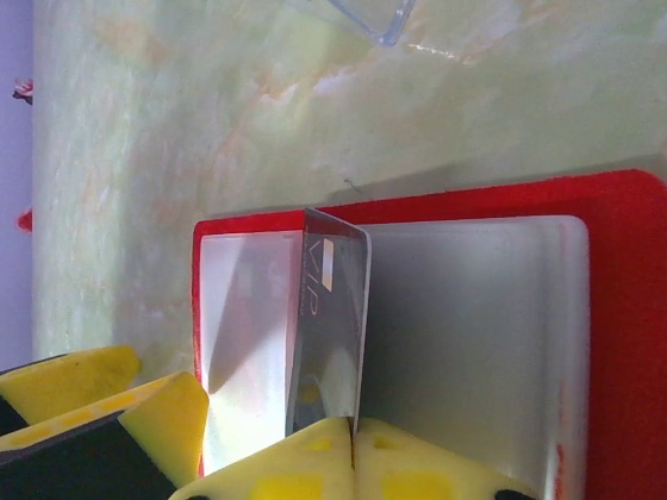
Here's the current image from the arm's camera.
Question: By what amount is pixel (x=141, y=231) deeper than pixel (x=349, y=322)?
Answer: 14.9 cm

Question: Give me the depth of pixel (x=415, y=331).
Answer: 9.7 cm

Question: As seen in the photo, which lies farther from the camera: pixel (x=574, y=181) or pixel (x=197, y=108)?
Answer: pixel (x=197, y=108)

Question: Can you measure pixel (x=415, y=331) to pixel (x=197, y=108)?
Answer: 15.1 cm

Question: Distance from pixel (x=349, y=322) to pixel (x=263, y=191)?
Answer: 7.2 cm

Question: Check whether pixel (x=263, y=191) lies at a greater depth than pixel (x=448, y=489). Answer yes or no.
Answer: yes

